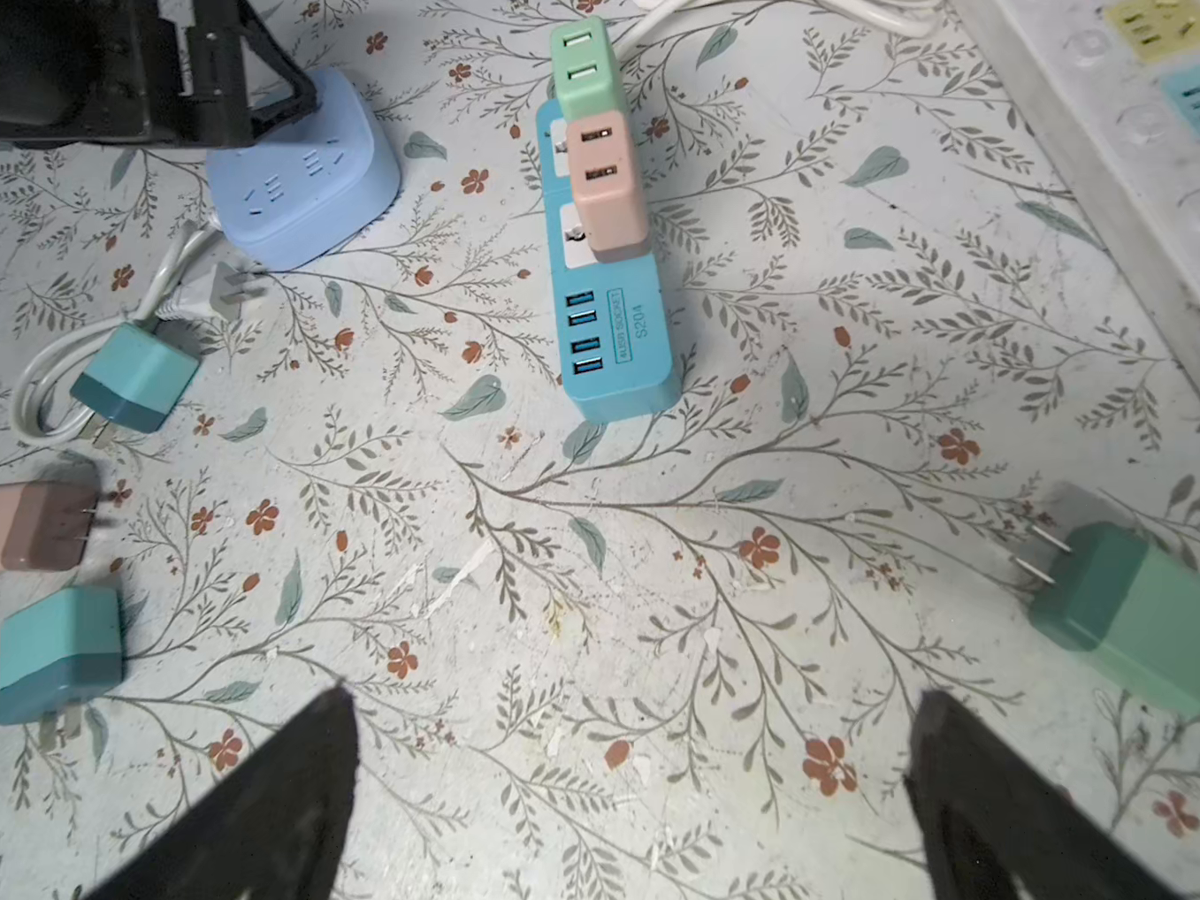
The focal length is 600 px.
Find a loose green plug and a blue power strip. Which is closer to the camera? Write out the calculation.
Loose green plug: pixel (1142, 614), depth ≈ 19.3 cm
Blue power strip: pixel (616, 343), depth ≈ 25.8 cm
Depths: 19.3 < 25.8
Closer: loose green plug
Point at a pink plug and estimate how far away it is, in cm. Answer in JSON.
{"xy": [607, 183], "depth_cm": 23.0}
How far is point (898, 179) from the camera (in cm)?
29.0
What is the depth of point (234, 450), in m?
0.315
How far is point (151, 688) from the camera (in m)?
0.281
